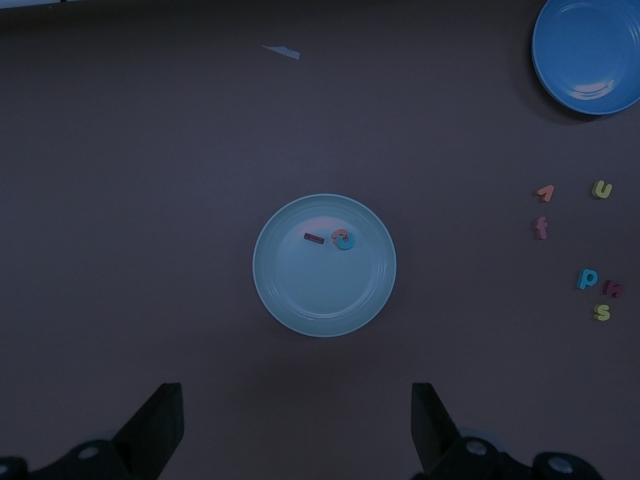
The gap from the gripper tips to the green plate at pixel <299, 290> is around 386 mm.
